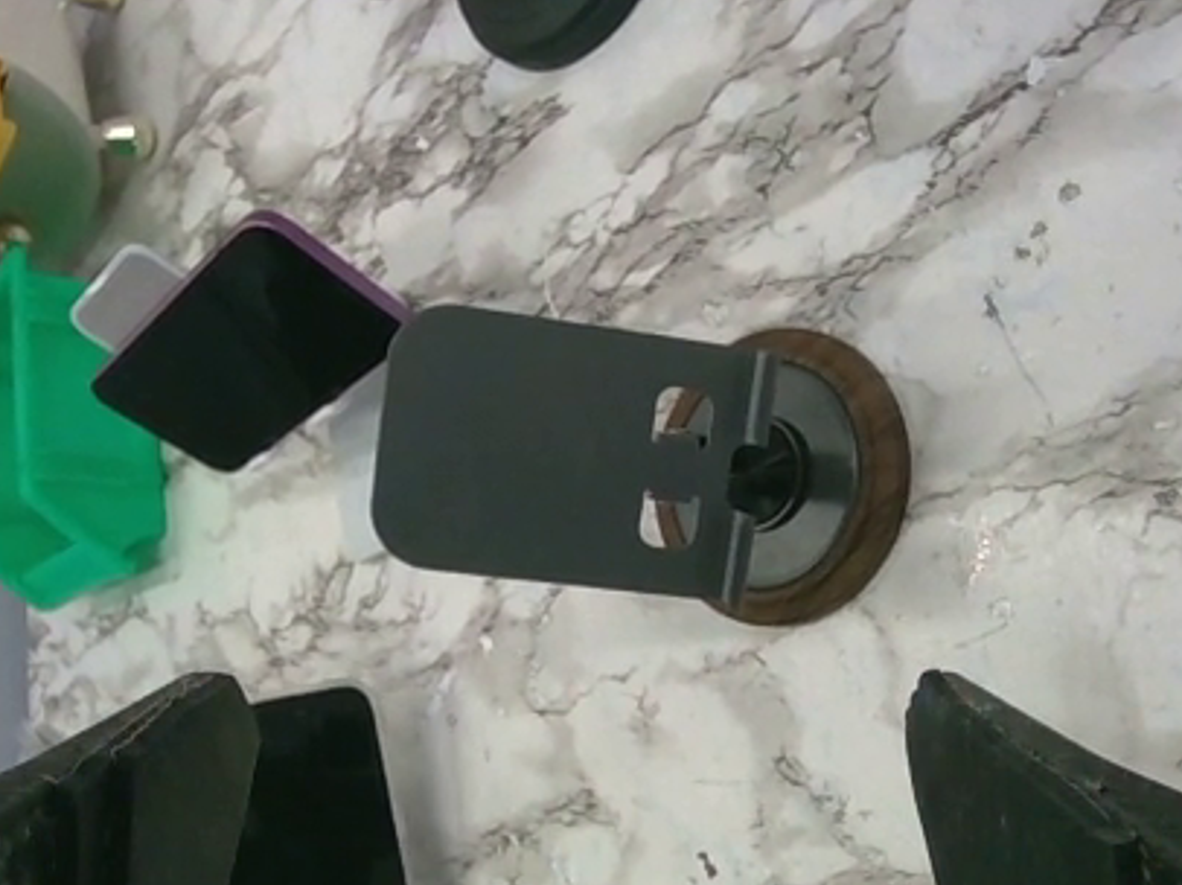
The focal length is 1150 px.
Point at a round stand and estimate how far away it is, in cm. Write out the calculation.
Location: (831, 478)
Opposite edges: (803, 620), (831, 339)
Apparent size = sqrt((831 - 803)^2 + (620 - 339)^2) = 282 px
Physical size ≈ 8.6 cm
Distance = focal length * physical size / apparent size = 1150 * 8.6 / 282 = 35.1 cm
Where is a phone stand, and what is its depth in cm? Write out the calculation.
Location: (735, 478)
Opposite edges: (383, 433), (907, 491)
Apparent size = sqrt((907 - 383)^2 + (491 - 433)^2) = 527 px
Physical size ≈ 15.0 cm
Distance = focal length * physical size / apparent size = 1150 * 15.0 / 527 = 32.7 cm
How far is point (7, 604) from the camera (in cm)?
82.9
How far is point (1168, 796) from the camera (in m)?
0.098
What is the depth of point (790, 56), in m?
0.369
